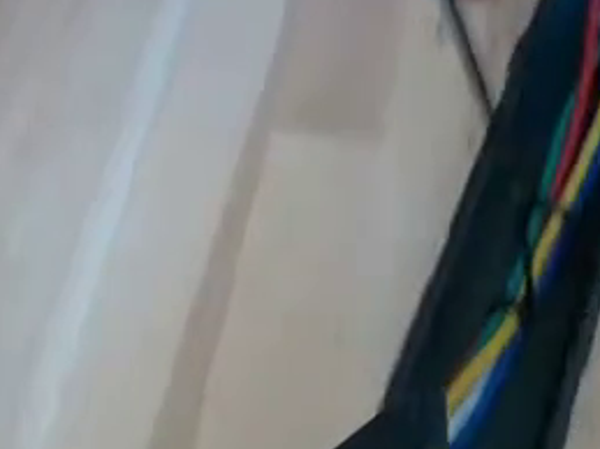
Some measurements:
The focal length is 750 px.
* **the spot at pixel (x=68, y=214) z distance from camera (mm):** 283
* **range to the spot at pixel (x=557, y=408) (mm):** 233
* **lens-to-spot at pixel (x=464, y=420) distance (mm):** 233
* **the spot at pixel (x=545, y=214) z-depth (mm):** 268
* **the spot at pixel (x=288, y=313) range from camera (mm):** 259
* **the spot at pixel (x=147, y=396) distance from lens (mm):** 248
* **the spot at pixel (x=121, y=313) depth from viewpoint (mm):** 263
